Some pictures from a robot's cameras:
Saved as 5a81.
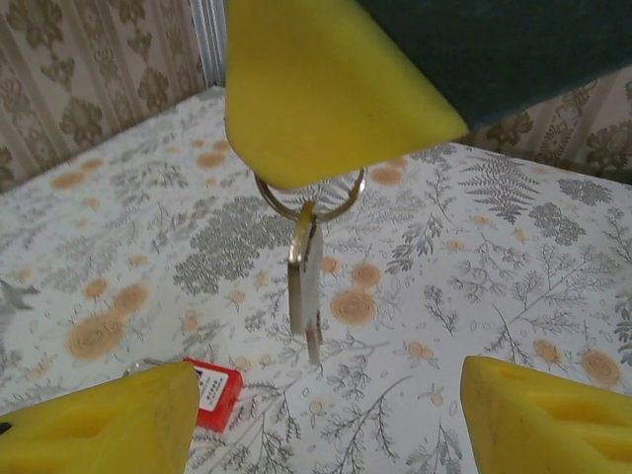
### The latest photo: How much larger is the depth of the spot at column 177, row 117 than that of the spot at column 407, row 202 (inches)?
approx. 6.7 inches

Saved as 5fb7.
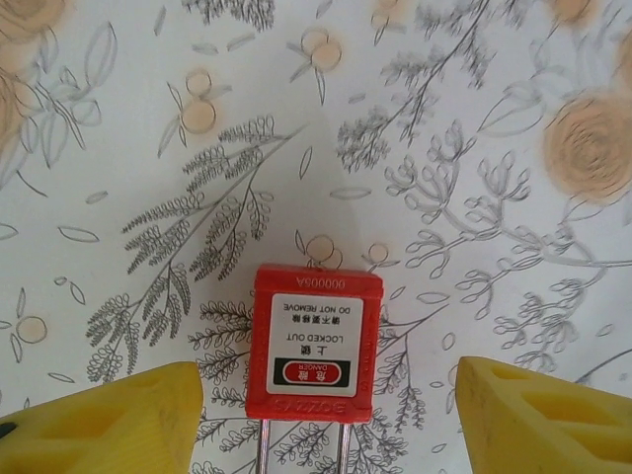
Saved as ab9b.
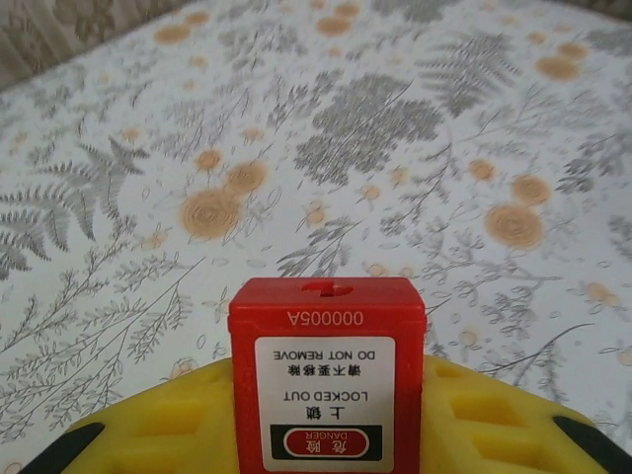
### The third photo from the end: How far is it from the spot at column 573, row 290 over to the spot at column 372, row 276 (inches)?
approx. 7.5 inches

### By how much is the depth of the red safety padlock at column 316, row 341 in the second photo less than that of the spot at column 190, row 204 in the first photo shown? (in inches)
13.4 inches

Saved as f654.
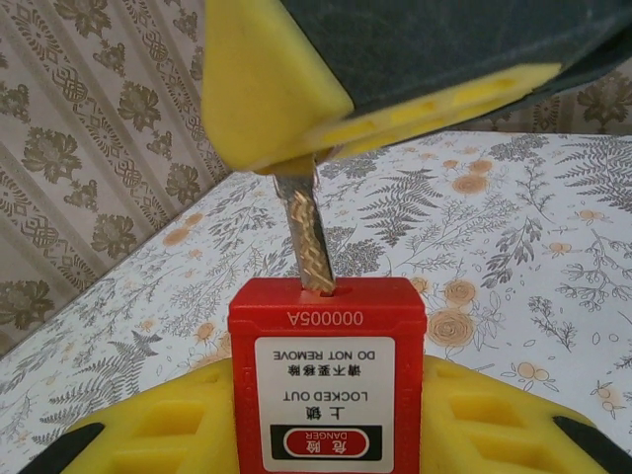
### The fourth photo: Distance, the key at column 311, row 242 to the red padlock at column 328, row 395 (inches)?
approx. 1.2 inches

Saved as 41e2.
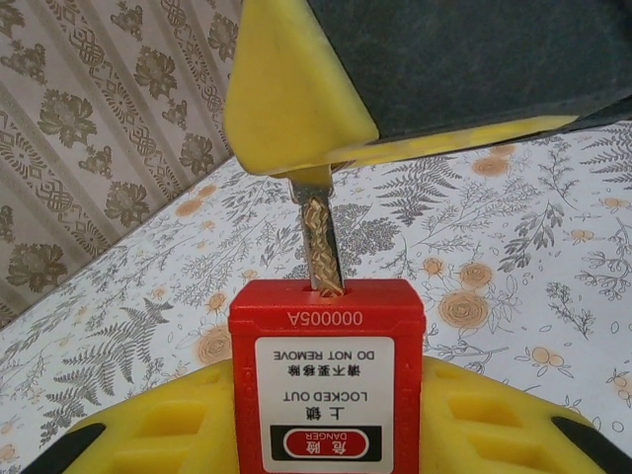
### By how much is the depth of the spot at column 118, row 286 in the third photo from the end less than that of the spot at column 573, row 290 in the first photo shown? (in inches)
4.3 inches

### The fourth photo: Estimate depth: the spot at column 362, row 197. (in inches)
approx. 20.2 inches

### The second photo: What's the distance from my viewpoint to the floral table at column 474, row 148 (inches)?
approx. 5.4 inches

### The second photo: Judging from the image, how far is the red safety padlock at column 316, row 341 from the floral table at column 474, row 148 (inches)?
approx. 3.4 inches

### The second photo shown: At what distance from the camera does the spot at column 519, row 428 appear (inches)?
approx. 2.5 inches

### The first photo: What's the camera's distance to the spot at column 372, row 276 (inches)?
approx. 14.6 inches

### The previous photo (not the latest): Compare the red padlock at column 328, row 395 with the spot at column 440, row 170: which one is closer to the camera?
the red padlock at column 328, row 395

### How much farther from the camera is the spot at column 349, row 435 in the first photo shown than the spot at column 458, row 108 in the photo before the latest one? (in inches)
7.8 inches

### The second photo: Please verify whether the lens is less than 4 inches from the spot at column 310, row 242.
no

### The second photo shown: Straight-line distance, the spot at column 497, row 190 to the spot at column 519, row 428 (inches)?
approx. 3.7 inches

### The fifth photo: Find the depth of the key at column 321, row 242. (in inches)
approx. 3.2 inches

